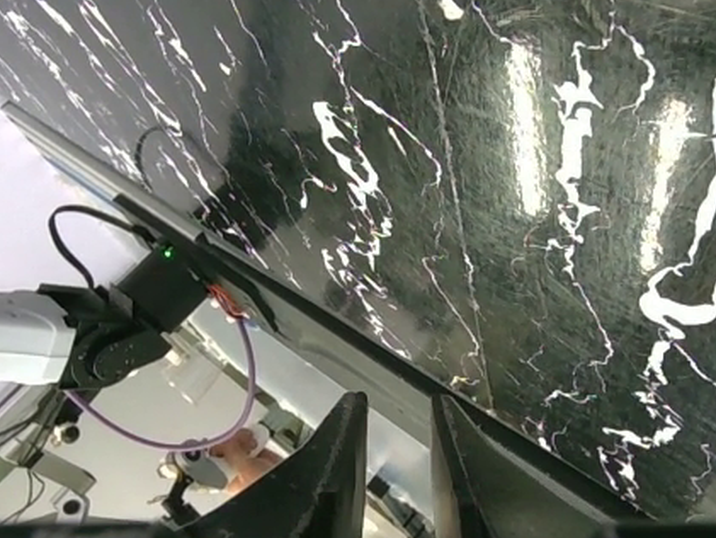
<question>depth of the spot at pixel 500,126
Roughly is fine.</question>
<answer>7 in</answer>
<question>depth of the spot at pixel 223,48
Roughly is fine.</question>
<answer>10 in</answer>
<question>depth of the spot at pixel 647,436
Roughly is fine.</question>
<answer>10 in</answer>
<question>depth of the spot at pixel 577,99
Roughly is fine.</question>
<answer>6 in</answer>
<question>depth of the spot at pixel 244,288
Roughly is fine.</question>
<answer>21 in</answer>
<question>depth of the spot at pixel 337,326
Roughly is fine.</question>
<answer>19 in</answer>
